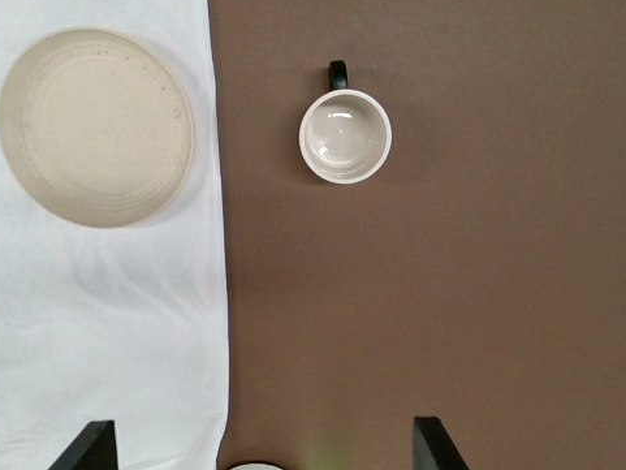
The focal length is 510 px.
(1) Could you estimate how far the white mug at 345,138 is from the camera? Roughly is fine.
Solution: 60cm
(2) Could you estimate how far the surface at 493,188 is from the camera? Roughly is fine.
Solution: 62cm
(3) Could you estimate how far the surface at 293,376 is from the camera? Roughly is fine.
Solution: 68cm
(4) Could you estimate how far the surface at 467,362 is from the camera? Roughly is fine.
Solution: 68cm
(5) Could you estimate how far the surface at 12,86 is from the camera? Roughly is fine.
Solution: 56cm
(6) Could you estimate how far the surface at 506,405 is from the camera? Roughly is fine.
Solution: 70cm
